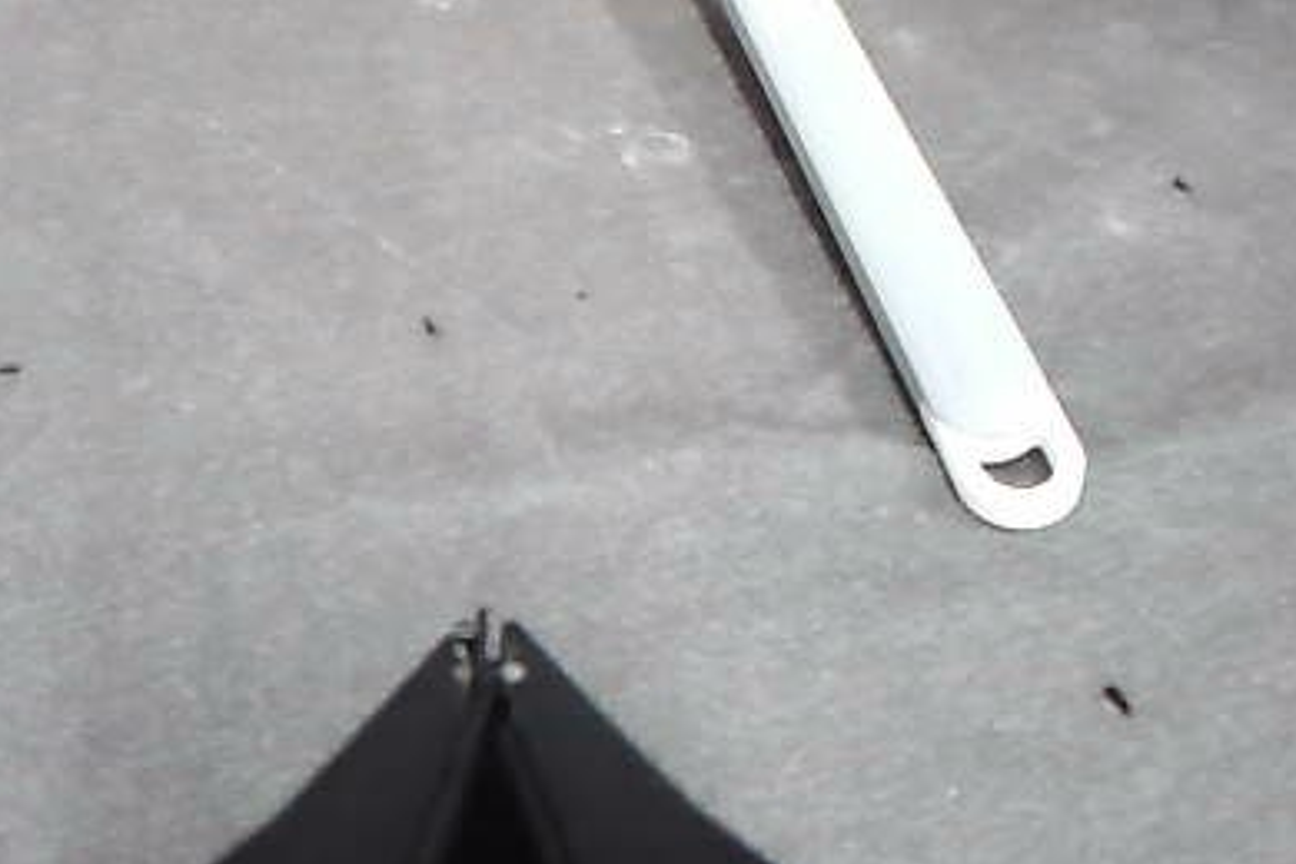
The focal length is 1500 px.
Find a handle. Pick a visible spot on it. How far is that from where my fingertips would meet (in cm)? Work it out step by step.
Where the fingertips would meet: at (487, 675), depth ≈ 13.3 cm
Handle: at (988, 410), depth ≈ 23.6 cm
Ahead = object depth - fingertip depth = 23.6 - 13.3 = 10.3 cm
Right of the fingertips ≈ 7.8 cm
Down from the fingertips ≈ -2.1 cm
Straight-line distance = √(ahead² + right² + down²) = √(10.3² + 7.8² + (-2.1)²) = 13.1 cm
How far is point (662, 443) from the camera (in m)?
0.245
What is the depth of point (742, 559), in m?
0.228
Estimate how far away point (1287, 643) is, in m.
0.216
